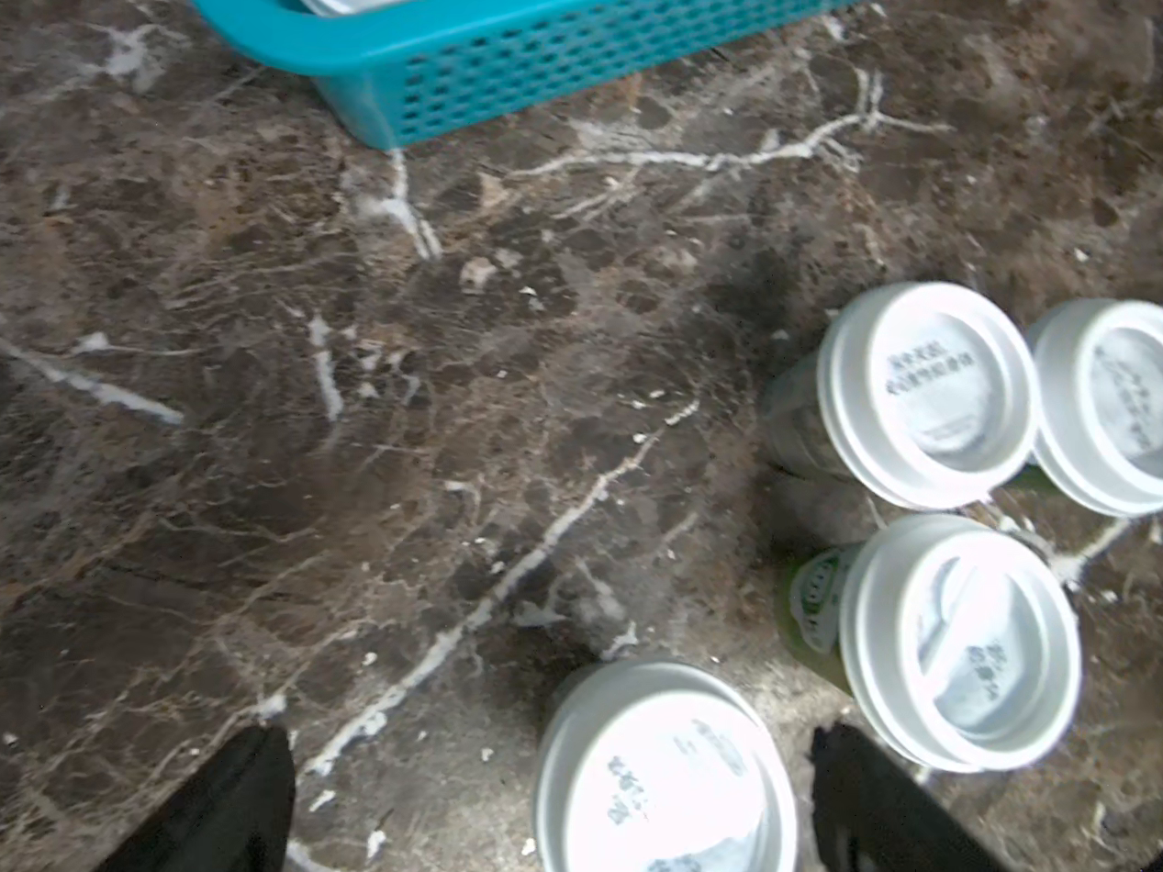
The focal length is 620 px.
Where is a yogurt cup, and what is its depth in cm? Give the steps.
Location: (667, 825)
Edge pixels: (533, 815), (795, 815)
Span in the image = 795 - 533 = 262 px
Actual span ≈ 6.9 cm
Distance = focal length · actual span / span in the image = 620 · 6.9 / 262 = 16.3 cm
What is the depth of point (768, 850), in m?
0.162
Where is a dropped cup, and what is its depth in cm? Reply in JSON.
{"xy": [930, 619], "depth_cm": 19.2}
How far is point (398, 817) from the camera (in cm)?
21.7
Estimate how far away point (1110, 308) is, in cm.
21.4
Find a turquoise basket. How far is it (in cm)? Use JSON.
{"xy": [429, 41], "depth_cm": 15.9}
